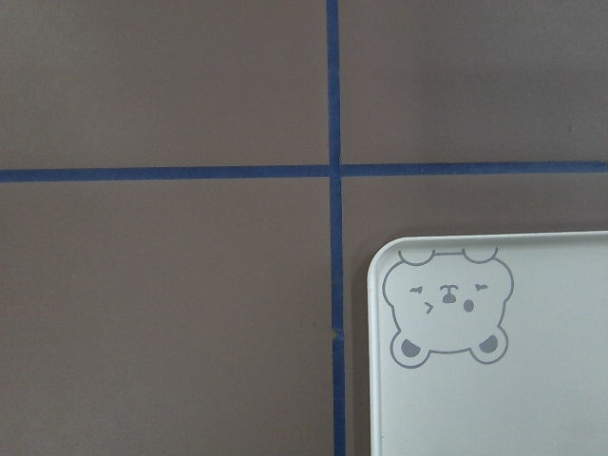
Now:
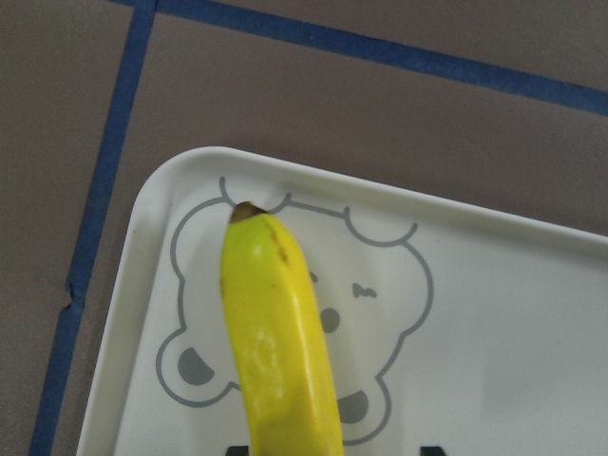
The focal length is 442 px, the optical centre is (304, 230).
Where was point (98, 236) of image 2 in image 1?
[342, 297]
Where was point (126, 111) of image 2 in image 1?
[339, 230]
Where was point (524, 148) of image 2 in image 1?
[536, 198]
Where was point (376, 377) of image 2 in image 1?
[497, 326]
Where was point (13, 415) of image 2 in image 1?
[321, 403]
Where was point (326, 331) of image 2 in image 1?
[468, 311]
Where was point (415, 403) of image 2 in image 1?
[518, 332]
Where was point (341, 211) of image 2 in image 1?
[460, 251]
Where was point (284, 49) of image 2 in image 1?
[411, 179]
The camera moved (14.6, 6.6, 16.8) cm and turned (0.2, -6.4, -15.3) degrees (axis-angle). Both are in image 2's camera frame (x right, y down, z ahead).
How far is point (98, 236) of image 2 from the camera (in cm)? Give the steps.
In image 1: (342, 297)
Lens distortion: small
Corrected for the turn = (342, 297) rotated by (-0.2, 6.4, 15.3) degrees = (372, 314)
Disparity in x = 372 − 98 = 274 px
Pixels from centre = 372 − 304 = 68 px
Depth = (focal length × move right − pixels from centre × move ahead) / disparity = (442 × 14.6 − 68 × 16.8) / 274 = (6453.2 − 1142.4) / 274 = 5310.8 / 274 = 19.4 cm
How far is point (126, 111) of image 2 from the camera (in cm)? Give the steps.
In image 1: (339, 230)
Lens distortion: small
Corrected for the turn = (339, 230) rotated by (-0.2, 6.4, 15.3) degrees = (387, 248)
Disparity in x = 387 − 126 = 261 px
Pixels from centre = 387 − 304 = 83 px
Depth = (focal length × move right − pixels from centre × move ahead) / disparity = (442 × 14.6 − 83 × 16.8) / 261 = (6453.2 − 1394.4) / 261 = 5058.8 / 261 = 19.4 cm
